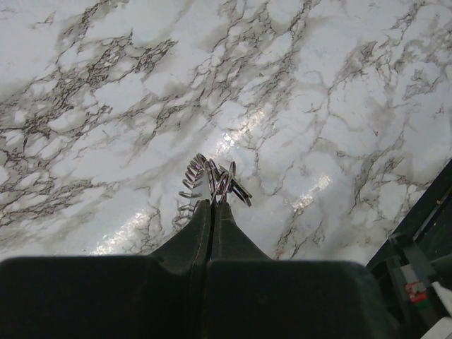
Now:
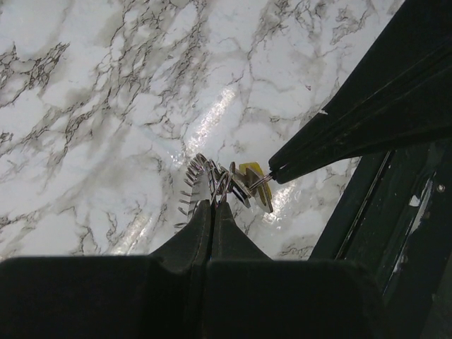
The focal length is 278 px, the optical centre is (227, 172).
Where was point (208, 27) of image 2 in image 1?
[299, 57]
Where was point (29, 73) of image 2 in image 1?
[138, 59]
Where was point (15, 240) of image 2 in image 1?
[93, 204]
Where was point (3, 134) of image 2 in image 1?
[104, 106]
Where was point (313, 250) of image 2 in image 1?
hidden
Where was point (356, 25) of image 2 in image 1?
[428, 88]
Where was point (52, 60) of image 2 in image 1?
[160, 52]
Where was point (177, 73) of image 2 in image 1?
[264, 90]
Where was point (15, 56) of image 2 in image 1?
[130, 41]
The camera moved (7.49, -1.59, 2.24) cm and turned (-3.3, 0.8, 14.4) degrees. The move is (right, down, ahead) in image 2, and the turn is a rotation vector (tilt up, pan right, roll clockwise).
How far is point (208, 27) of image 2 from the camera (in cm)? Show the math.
Same point in image 1: (299, 57)
Lens distortion: small
Without the rotation = (299, 57) rotated by (3.3, -0.8, -14.4) degrees = (263, 24)
Parallax in x = 263 - 208 = 55 px
Pixels from centre = 263 - 227 = 36 px
Depth = (focal length * move right - pixels from centre * move ahead) / parallax = (278 * 7.49 - 36 * 2.24) / 55 = (2082.22 - 80.64) / 55 = 2001.58 / 55 = 36.4 cm
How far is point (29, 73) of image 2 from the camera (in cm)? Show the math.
Same point in image 1: (138, 59)
Lens distortion: small
Without the rotation = (138, 59) rotated by (3.3, -0.8, -14.4) degrees = (104, 67)
Parallax in x = 104 - 29 = 75 px
Pixels from centre = 104 - 227 = -123 px
Depth = (focal length * move right - pixels from centre * move ahead) / parallax = (278 * 7.49 - (-123) * 2.24) / 75 = (2082.22 - (-275.52)) / 75 = 2357.74 / 75 = 31.4 cm
